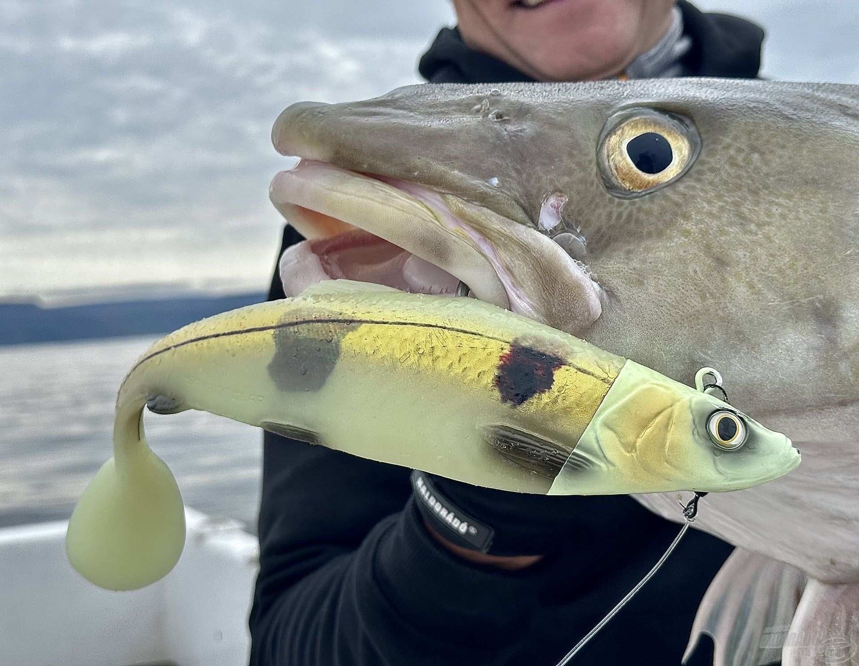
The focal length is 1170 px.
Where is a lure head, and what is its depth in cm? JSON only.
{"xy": [671, 443], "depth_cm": 32.9}
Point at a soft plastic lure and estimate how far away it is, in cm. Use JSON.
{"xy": [412, 409], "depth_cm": 35.0}
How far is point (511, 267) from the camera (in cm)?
42.5
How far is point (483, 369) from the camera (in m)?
0.34
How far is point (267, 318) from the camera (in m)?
0.37
